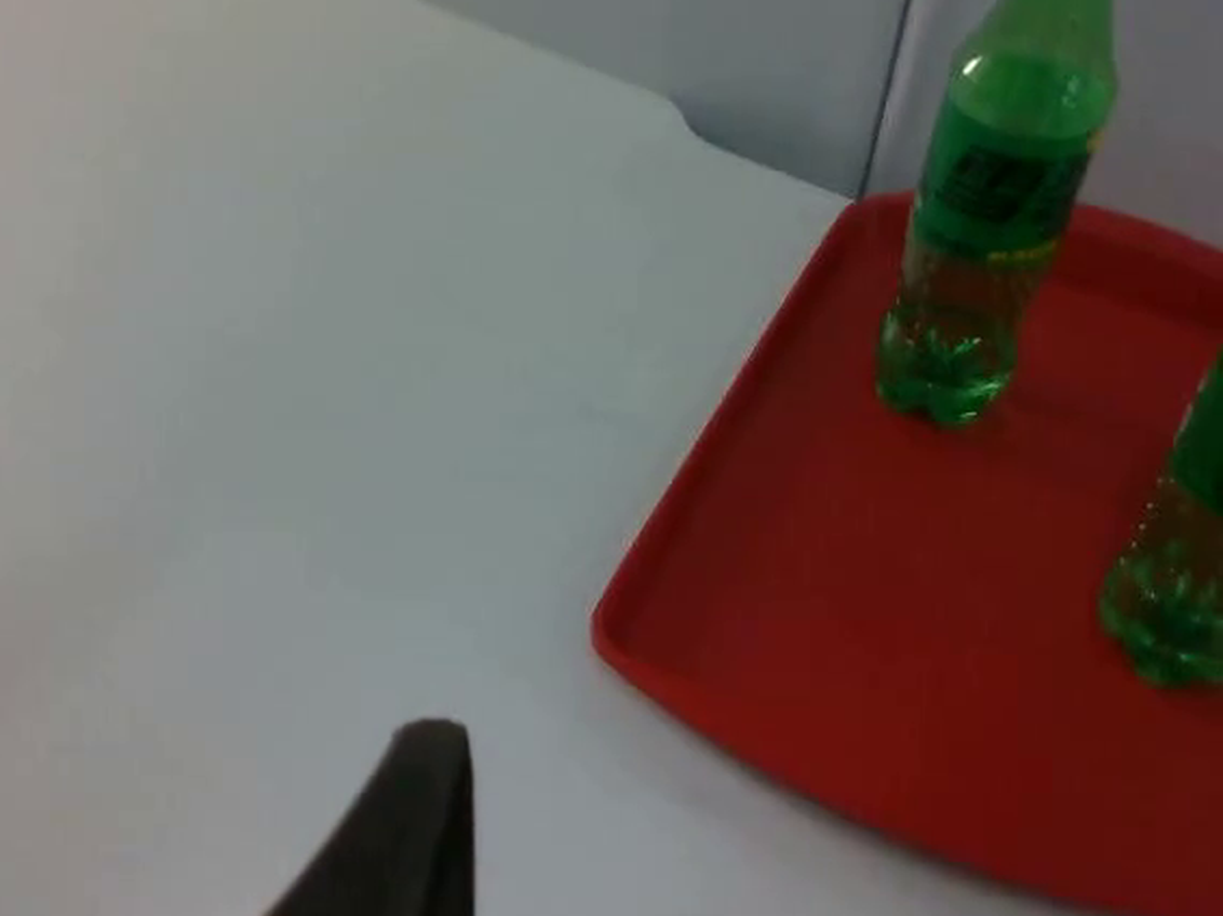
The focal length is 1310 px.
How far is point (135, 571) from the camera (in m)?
0.546
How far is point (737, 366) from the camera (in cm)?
63.8
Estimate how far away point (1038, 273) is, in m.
0.547
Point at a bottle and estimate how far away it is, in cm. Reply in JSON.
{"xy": [1031, 87], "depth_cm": 48.4}
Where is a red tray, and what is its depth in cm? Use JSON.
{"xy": [852, 595], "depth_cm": 53.6}
